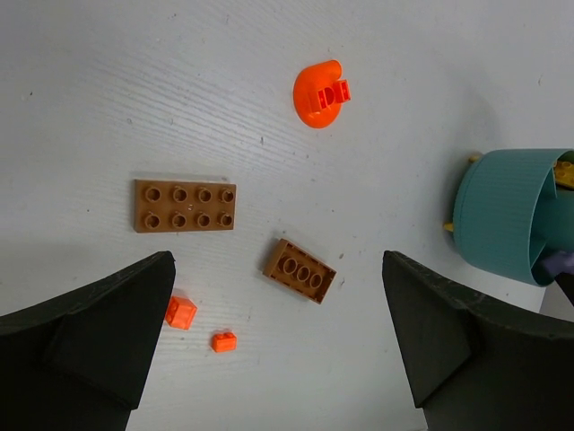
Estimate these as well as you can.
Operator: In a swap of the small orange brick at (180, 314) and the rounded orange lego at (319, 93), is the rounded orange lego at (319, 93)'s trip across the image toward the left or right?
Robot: left
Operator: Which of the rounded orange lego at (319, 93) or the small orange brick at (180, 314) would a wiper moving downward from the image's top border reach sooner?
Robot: the rounded orange lego
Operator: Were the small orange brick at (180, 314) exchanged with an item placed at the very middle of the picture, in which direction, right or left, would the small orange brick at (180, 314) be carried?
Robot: right
